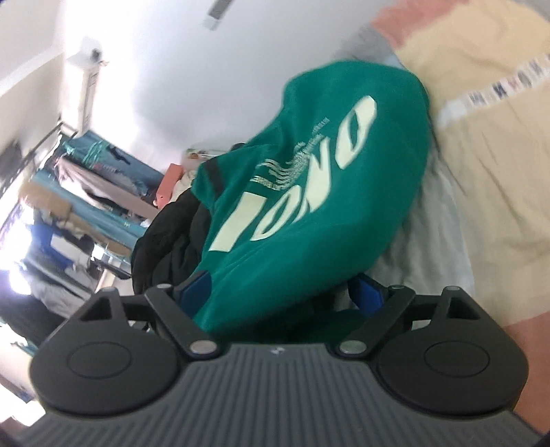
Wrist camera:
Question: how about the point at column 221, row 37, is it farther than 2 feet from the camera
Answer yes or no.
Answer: yes

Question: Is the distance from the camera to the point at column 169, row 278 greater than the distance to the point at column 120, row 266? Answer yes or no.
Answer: no

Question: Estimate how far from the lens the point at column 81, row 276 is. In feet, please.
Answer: about 4.2 feet

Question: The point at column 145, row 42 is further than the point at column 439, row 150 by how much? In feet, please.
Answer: about 3.5 feet

